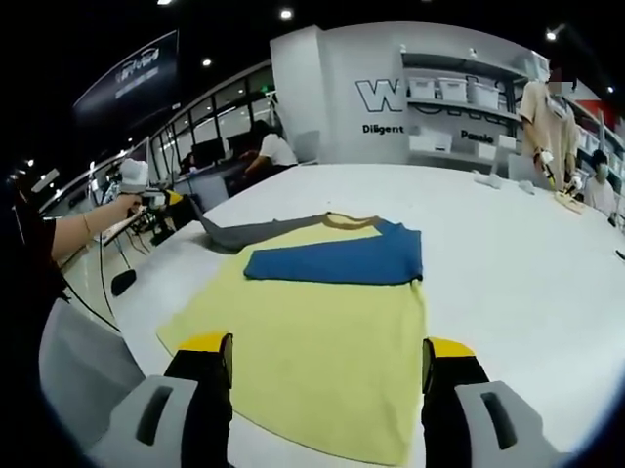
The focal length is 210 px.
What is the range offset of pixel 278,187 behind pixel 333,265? 48.7 centimetres.
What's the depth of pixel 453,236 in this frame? 36.6 centimetres.
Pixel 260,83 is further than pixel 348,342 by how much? 250.8 centimetres.
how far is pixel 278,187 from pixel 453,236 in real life 67.9 centimetres.
